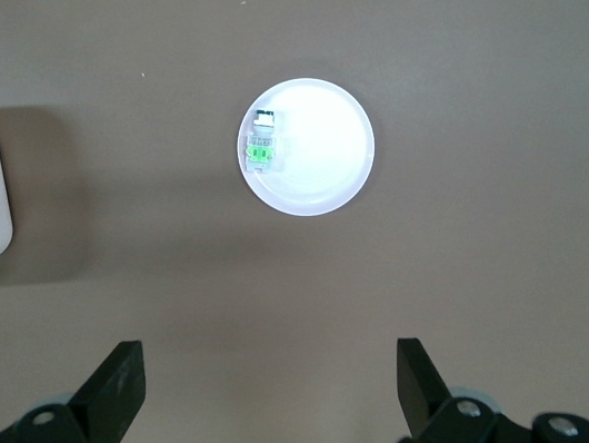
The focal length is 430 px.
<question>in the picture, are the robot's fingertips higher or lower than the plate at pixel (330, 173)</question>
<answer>lower</answer>
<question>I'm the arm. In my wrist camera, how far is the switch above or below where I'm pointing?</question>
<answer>up: 7.4 cm</answer>
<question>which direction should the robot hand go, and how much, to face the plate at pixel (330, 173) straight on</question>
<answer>right: 5.8 cm, up: 3.4 cm</answer>
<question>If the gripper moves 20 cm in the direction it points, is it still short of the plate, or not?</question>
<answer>yes</answer>
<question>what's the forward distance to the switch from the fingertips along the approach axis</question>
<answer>41.7 cm</answer>
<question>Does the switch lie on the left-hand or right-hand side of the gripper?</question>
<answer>left</answer>
